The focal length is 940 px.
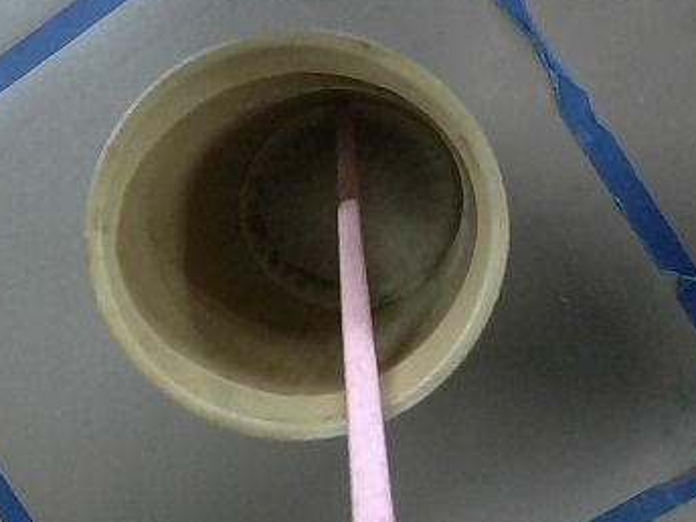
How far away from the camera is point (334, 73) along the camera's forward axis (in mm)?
189

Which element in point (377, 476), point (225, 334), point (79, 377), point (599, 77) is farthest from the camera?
point (79, 377)

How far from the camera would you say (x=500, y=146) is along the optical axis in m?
0.302

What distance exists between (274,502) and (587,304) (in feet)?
0.413

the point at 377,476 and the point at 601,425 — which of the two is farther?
the point at 601,425

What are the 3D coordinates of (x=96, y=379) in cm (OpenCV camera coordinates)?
(-8.8, 4.1, 32.4)

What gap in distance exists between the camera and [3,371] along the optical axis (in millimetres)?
327

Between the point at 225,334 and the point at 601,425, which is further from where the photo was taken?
the point at 601,425

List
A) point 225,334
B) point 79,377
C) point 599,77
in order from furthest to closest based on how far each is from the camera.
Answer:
point 79,377 → point 599,77 → point 225,334

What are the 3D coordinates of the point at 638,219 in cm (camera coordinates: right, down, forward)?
(9.2, -1.3, 30.0)

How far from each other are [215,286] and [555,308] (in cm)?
11.7

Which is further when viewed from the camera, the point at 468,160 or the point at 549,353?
the point at 549,353

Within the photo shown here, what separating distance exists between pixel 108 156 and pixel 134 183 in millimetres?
10

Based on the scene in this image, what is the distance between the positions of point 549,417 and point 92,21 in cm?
20.1

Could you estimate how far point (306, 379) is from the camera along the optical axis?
212mm

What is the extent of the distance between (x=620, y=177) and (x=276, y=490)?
15.5 centimetres

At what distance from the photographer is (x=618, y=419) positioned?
0.308 m

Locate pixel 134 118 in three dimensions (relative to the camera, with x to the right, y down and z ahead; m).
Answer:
(-0.042, -0.028, 0.183)

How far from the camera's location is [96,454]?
328 mm

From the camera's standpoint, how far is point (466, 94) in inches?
11.84

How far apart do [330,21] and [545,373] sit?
0.440 feet

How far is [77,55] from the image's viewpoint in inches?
12.25

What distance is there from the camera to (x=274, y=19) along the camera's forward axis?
0.995 ft
